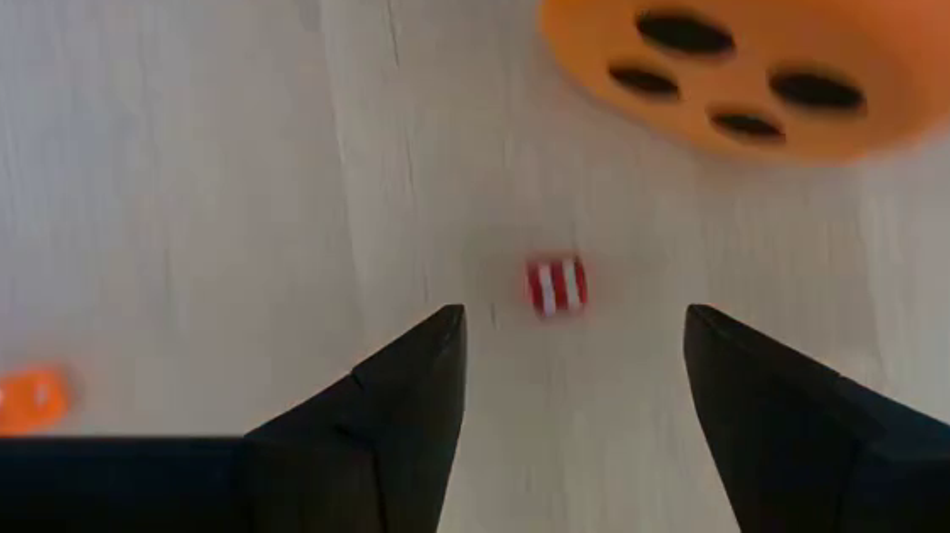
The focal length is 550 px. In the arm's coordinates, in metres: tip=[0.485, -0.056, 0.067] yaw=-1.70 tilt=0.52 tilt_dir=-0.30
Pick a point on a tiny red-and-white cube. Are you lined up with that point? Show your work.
Tiny red-and-white cube: at (556, 283)
Going straight down, the gripper lands at: (539, 328)
Gap right in the image: about 0.005 m
Gap up in the image: about 0.013 m
Image right, in the arm's axes = (cos(yaw), sin(yaw)) = (cos(-1.70), sin(-1.70)) = (-0.129, -0.992)
Image up, in the arm's axes = (-sin(yaw), cos(yaw)) = (0.992, -0.129)
Move = gap right * image right + gap up * image up = 0.005 * (-0.129, -0.992) + 0.013 * (0.992, -0.129) = (0.012, -0.007) m
Goal = tip + move = (0.485, -0.056) + (0.012, -0.007) = (0.497, -0.063) m
Length of the move = sqrt(0.012^2 + (-0.007)^2) = 0.014 m
Lined up (within 0.02 m)? 0.014 < 0.02, so yes
